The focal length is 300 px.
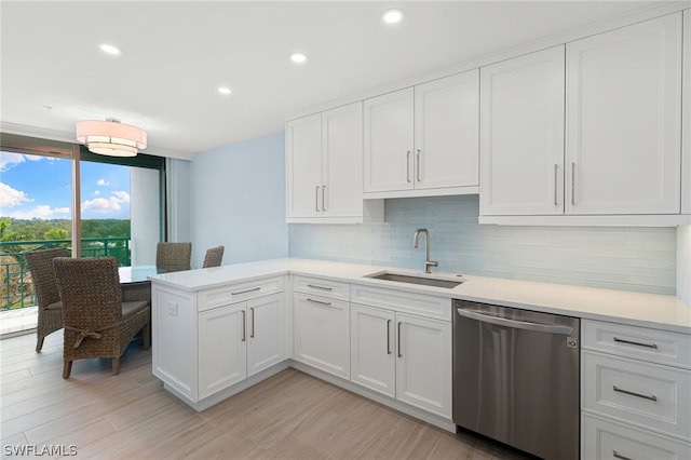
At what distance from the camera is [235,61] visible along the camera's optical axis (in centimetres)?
208

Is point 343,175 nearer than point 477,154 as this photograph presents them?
No

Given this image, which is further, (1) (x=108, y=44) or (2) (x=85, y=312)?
(2) (x=85, y=312)

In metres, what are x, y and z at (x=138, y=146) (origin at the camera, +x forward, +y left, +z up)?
(3.16, 2.16, 0.87)

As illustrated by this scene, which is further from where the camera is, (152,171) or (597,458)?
(152,171)

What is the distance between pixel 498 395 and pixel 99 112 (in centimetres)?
420

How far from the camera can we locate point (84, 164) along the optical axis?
4188mm

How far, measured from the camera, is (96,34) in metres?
1.77

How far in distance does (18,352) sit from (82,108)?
102 inches

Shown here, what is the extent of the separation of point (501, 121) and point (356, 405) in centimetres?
223

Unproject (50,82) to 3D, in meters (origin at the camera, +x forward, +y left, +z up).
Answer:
(2.38, 2.33, 1.16)

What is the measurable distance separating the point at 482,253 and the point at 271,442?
196cm

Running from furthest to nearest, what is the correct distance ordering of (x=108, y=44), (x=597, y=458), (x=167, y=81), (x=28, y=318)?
1. (x=28, y=318)
2. (x=167, y=81)
3. (x=108, y=44)
4. (x=597, y=458)

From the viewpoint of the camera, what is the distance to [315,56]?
6.64ft

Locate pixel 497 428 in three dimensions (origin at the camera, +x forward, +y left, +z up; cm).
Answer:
(173, -87, -113)

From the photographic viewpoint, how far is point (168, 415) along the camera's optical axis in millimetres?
2113

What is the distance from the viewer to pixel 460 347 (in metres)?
1.84

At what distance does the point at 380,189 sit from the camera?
8.21 ft

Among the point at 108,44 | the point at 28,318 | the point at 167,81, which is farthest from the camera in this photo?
the point at 28,318

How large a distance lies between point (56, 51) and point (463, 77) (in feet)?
8.79

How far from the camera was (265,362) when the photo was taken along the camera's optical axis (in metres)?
2.54

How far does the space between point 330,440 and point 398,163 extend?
1973 millimetres

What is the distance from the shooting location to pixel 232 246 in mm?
4480
